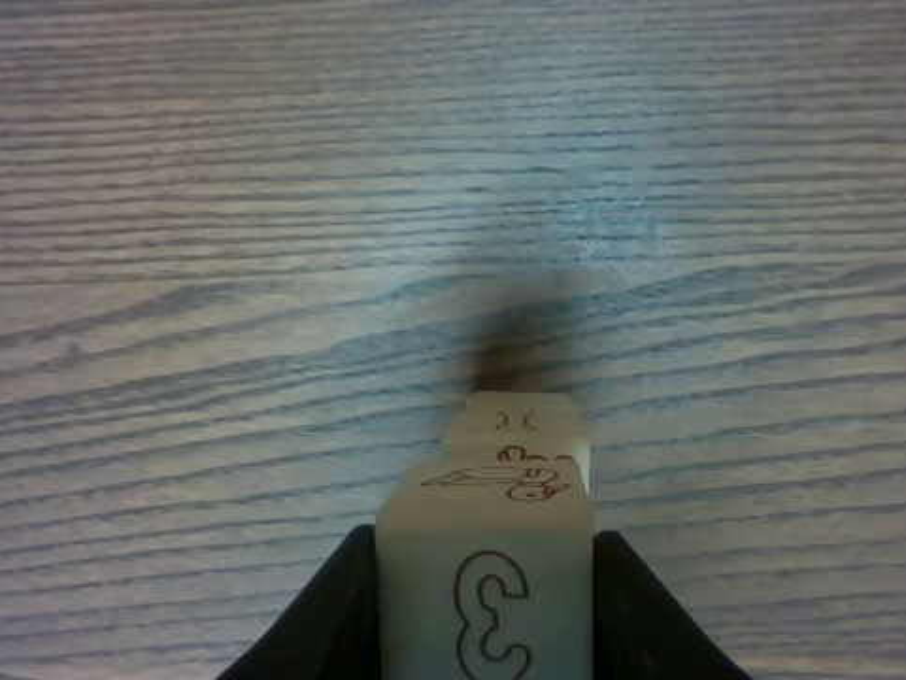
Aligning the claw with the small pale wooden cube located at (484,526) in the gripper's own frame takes 0.3 centimetres to the left and 1.5 centimetres up.
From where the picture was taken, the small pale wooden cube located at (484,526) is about 8.0 centimetres away.
